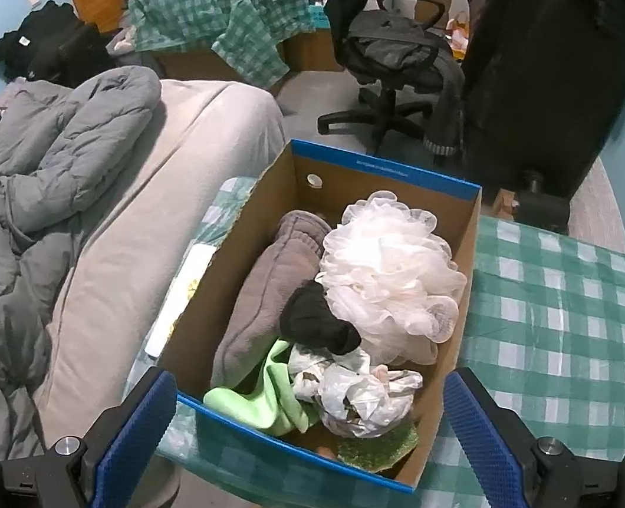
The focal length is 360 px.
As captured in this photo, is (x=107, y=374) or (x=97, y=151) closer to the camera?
(x=107, y=374)

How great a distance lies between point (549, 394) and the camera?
0.33m

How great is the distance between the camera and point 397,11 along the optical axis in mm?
2371

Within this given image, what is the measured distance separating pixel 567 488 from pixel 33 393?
894mm

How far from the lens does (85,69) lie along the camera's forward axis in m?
1.34

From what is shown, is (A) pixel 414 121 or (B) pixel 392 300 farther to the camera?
(A) pixel 414 121

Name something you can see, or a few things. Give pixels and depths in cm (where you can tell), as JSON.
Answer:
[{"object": "grey towel", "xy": [263, 297], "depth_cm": 32.9}, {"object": "pale mesh pouf", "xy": [393, 274]}, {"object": "bed", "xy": [169, 180], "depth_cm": 90.5}]

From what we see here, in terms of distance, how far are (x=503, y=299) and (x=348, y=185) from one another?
0.784 ft

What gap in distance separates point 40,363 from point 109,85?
32.12 inches

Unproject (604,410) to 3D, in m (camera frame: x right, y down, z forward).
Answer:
(0.365, 0.188, 0.308)

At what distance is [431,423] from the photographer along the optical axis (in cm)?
25.1

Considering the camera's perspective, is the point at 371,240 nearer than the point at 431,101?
Yes

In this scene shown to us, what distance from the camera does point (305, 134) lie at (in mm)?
1664

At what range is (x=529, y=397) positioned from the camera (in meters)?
0.33

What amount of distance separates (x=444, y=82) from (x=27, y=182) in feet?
4.33

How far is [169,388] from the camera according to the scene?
105 mm

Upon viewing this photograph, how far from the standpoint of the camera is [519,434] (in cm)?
7.3

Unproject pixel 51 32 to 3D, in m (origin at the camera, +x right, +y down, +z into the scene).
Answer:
(-1.268, -1.113, 1.177)
